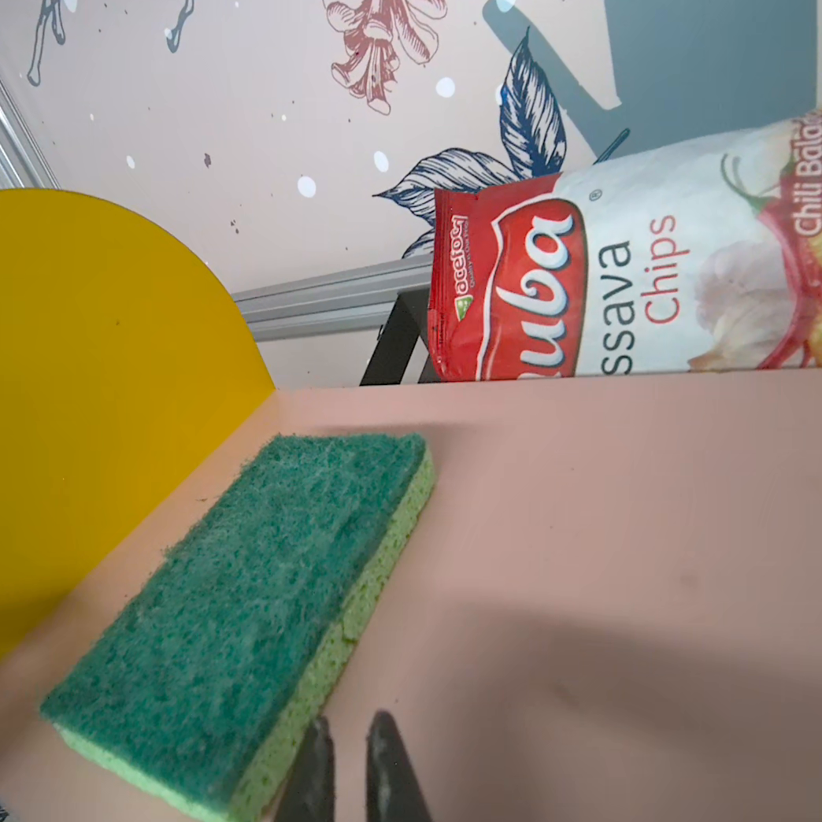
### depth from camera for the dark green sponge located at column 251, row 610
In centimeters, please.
It's 14 cm away.

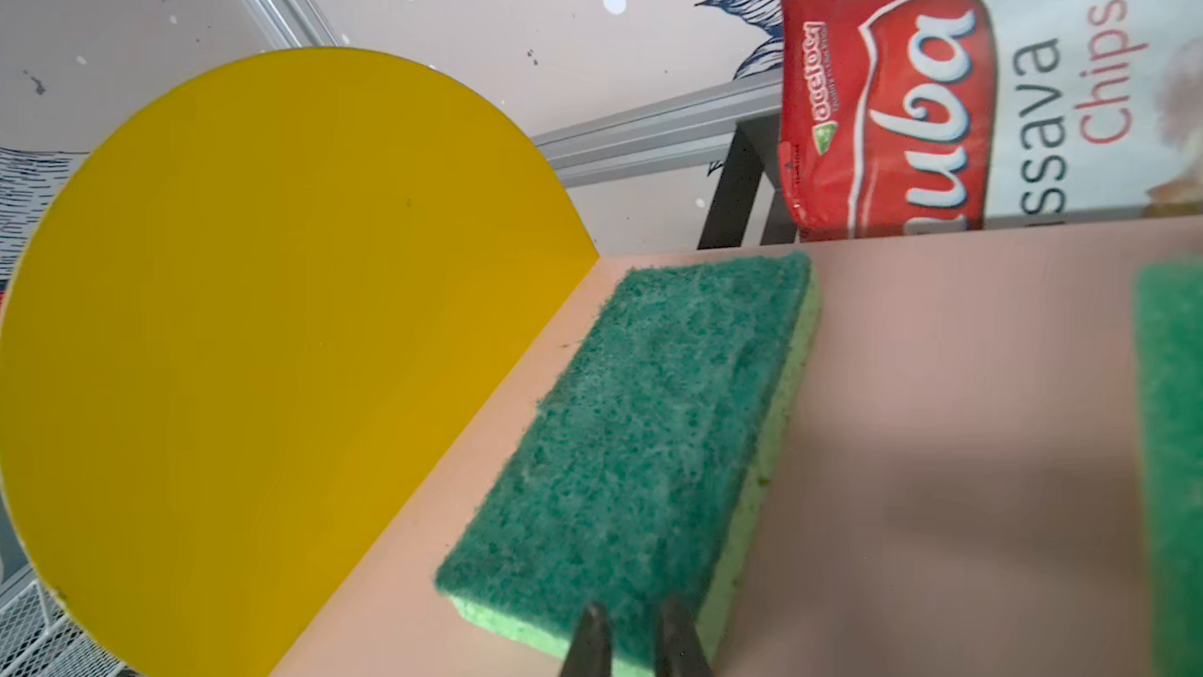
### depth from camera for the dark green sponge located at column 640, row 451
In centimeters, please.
It's 14 cm away.

